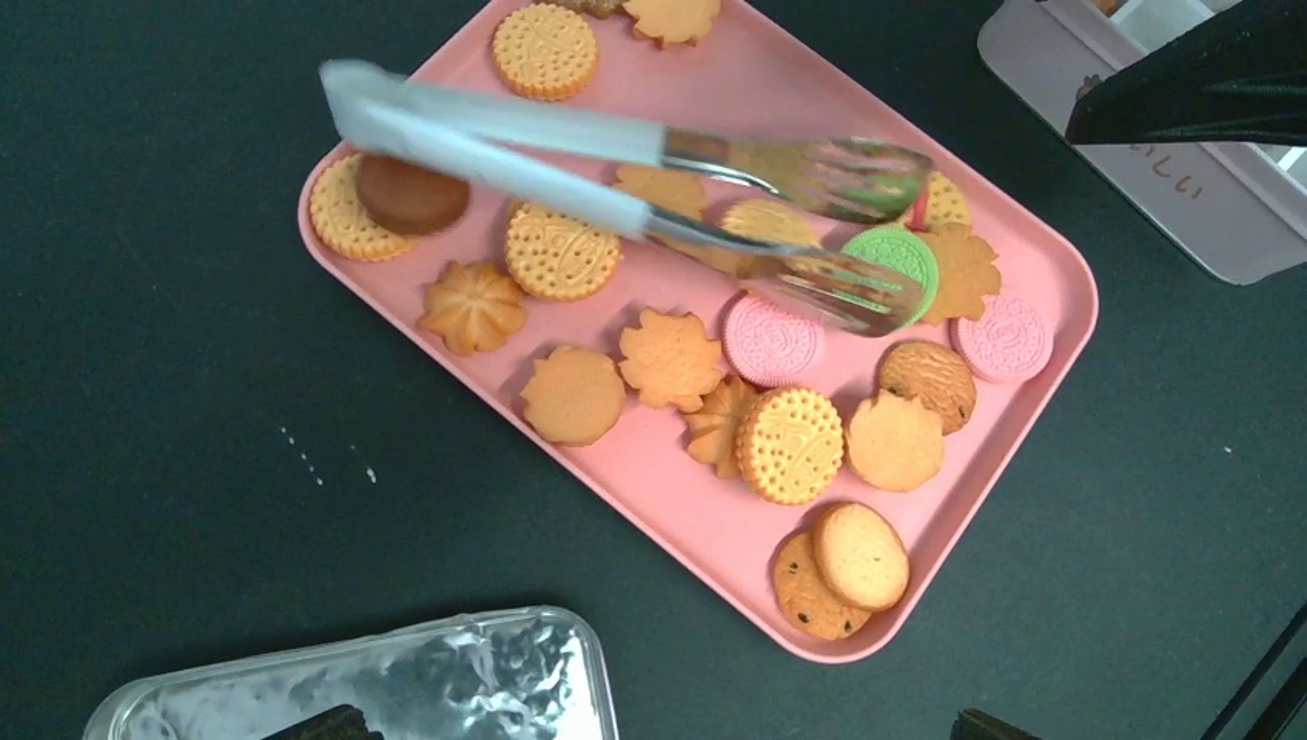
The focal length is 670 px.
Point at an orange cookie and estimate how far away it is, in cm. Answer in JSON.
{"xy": [669, 350], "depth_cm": 27.4}
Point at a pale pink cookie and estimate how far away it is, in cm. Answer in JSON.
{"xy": [774, 343], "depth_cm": 28.8}
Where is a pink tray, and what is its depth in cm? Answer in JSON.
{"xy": [751, 84], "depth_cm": 31.7}
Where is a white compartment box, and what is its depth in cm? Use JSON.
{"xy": [1218, 193], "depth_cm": 28.8}
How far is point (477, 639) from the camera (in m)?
0.26
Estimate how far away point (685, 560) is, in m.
0.26
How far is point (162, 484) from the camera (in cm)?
26.5
